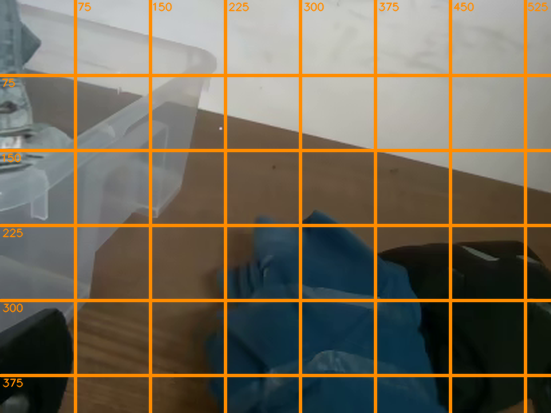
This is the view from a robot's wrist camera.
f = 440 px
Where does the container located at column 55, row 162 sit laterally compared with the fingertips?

left by 10.1cm

